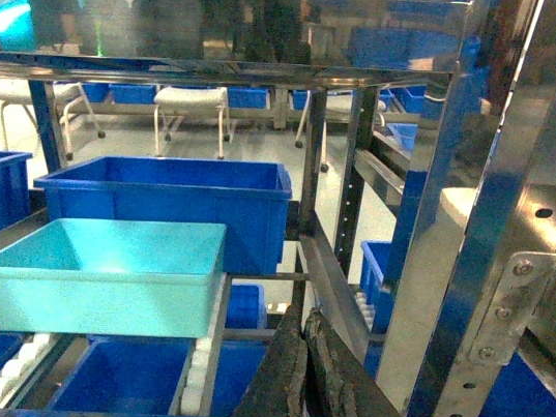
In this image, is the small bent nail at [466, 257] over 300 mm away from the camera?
I don't see the small bent nail anywhere in the frame.

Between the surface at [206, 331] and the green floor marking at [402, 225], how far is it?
This photo doesn't show any green floor marking.

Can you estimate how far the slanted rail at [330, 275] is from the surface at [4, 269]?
513 mm

